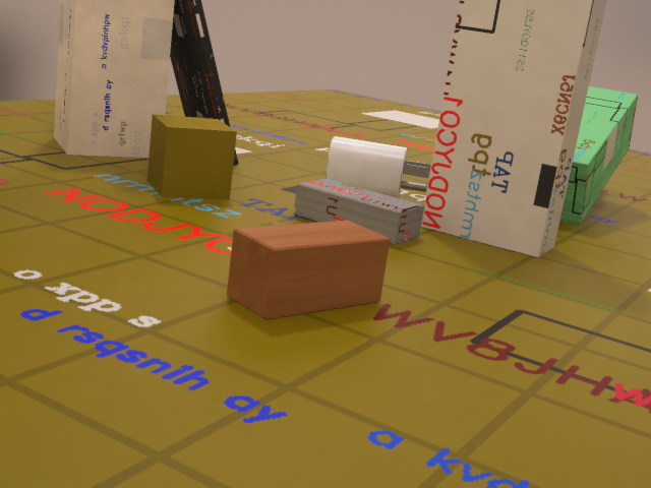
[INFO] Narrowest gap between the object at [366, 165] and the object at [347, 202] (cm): 4.2
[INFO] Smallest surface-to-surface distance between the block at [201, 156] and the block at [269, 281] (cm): 13.6
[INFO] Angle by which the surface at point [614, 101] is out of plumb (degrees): 71
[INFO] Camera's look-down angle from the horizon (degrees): 16
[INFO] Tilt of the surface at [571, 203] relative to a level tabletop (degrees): 71
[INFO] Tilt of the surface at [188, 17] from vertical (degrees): 19
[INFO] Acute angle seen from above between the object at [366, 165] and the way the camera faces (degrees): 83
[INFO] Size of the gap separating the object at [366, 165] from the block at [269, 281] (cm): 16.7
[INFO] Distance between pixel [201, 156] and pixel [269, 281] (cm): 17.9
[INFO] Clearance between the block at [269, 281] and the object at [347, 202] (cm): 7.6
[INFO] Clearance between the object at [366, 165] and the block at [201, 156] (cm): 6.8
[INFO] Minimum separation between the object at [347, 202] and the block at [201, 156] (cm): 4.1
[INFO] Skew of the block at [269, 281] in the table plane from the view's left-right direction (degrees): 39
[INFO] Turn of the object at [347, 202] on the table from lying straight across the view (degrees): 34
